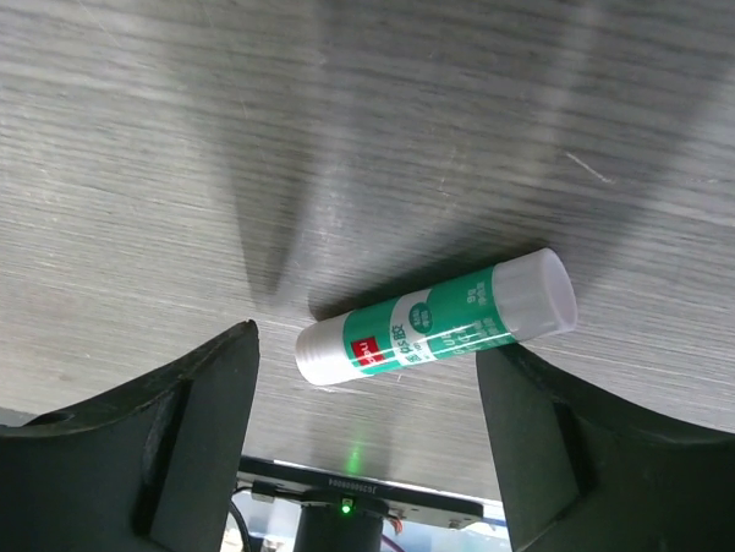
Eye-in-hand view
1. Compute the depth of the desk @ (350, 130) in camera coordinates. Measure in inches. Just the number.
3.7
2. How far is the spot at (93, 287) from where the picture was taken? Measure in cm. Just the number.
16.2
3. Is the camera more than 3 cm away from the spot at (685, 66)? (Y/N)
Y
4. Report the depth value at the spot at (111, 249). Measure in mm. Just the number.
141
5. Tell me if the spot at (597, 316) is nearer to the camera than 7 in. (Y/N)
Y
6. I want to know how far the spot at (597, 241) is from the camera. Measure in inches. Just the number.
4.3
